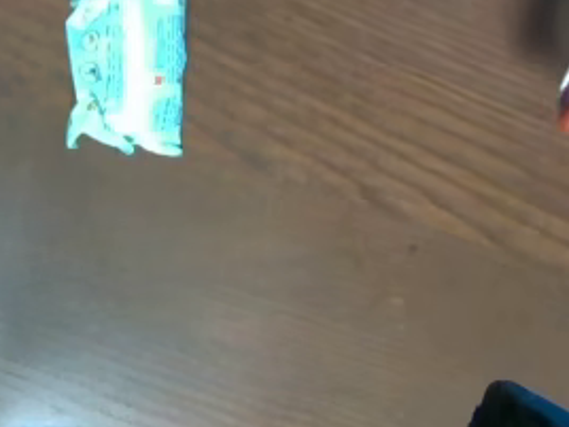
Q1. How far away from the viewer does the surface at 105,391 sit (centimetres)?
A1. 42.6 cm.

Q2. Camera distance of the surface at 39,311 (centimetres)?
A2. Roughly 40.8 cm from the viewpoint.

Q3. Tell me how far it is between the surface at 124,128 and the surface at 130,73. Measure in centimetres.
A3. ~3.2 cm

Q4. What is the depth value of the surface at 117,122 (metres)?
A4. That's 0.382 m.

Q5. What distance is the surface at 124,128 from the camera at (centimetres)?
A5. 38.5 cm, roughly.

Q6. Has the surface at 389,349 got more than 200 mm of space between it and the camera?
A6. yes

